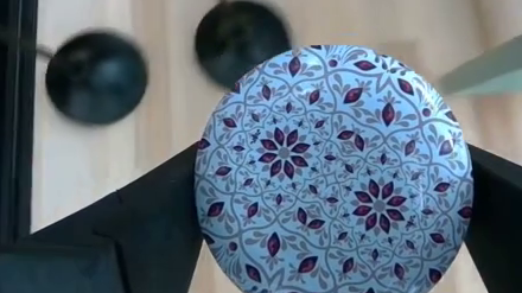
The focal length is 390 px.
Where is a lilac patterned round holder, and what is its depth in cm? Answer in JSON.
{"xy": [333, 180], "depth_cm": 8.2}
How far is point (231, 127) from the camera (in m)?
0.085
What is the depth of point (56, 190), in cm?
26.0
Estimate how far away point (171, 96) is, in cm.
27.2
